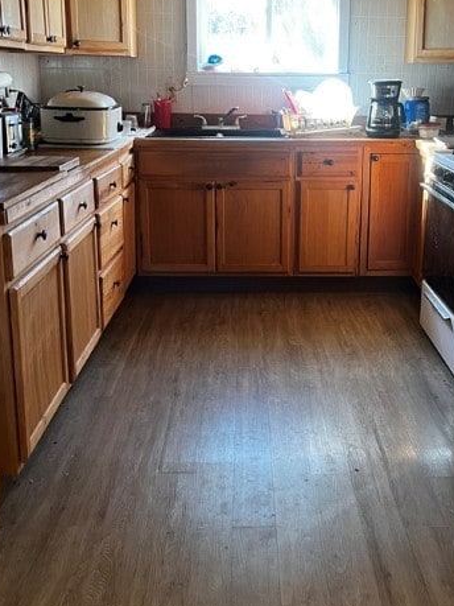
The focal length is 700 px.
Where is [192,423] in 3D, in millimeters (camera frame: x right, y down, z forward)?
(-128, 449, 2692)

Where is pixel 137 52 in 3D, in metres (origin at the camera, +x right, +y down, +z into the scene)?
(-0.57, -1.60, 4.41)

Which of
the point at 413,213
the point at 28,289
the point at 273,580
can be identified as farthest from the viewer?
the point at 413,213

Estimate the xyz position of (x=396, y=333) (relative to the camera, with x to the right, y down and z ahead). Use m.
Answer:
(0.87, 0.15, 3.54)

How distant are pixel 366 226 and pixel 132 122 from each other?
156 cm

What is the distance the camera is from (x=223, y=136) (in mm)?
4204

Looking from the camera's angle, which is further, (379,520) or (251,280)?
(251,280)

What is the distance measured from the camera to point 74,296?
2768mm

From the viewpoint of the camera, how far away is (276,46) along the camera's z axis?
444 cm

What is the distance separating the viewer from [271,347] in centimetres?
339

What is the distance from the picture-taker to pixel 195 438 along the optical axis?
258cm

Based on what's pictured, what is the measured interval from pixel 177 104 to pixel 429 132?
1.63 metres

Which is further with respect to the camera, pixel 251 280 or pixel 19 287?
pixel 251 280

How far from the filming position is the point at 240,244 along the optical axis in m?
4.07

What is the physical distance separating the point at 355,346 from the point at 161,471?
1.36 m

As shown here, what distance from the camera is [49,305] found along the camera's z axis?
8.07ft

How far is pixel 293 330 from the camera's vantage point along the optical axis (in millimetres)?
3610

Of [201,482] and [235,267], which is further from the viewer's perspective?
[235,267]

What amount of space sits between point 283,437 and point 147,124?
8.37ft

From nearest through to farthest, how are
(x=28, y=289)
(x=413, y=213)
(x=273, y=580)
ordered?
(x=273, y=580) < (x=28, y=289) < (x=413, y=213)

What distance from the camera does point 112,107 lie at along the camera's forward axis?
11.7 feet

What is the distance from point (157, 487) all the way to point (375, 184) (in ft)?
7.78

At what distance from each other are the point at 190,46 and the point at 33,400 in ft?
9.41
